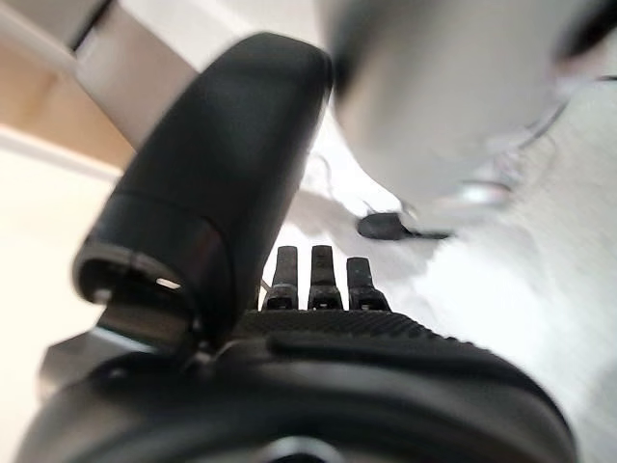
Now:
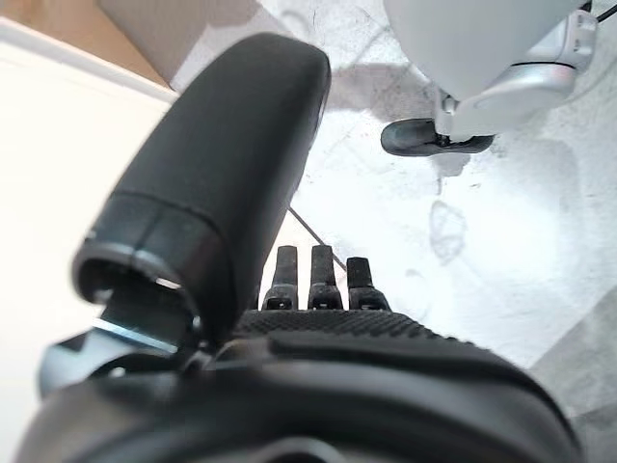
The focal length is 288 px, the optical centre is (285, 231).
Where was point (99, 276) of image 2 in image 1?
on the gripper
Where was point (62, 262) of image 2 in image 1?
[15, 378]
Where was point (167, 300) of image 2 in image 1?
on the gripper
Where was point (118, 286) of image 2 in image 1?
on the gripper
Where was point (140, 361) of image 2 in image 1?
on the gripper
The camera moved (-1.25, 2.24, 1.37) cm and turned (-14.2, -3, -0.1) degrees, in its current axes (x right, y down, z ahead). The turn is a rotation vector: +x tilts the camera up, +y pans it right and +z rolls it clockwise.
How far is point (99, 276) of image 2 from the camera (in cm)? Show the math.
In image 1: it moves with the camera, so can't triangulate
Estimated depth ≈ 5.4 cm
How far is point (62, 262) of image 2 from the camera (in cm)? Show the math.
In image 1: (15, 378)
Lens distortion: small
Without the rotation = (15, 378) rotated by (14.2, 3, 0.1) degrees = (63, 292)
Shift in y = 292 − 262 = 30 px
Pixels from centre = 292 − 231 = 61 px
Depth = (focal length × move down − pixels from centre × move ahead) ÷ shift = (288 × 2.24 − 61 × 1.37) ÷ 30 = (645.12 − 83.57) ÷ 30 = 561.55 ÷ 30 = 18.7 cm
